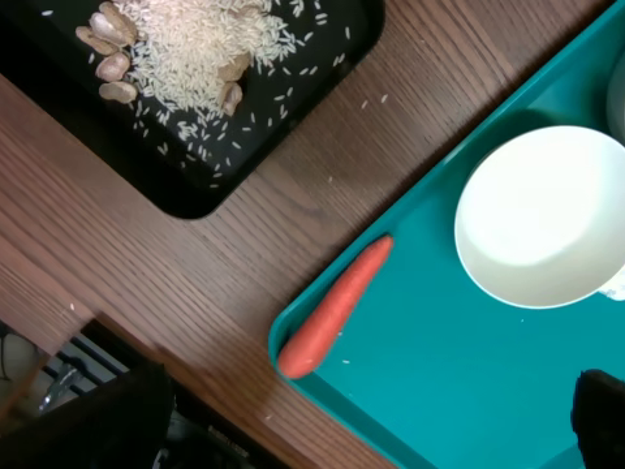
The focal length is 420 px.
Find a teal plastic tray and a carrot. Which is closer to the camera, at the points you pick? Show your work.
Teal plastic tray: at (452, 388), depth ≈ 36.6 cm
Carrot: at (307, 347), depth ≈ 31.6 cm
Comparison: 31.6 < 36.6
Closer to the camera: carrot
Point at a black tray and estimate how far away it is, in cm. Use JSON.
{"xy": [26, 43], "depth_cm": 26.5}
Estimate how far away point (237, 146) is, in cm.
29.2
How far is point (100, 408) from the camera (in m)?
0.072
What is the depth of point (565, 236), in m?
0.302
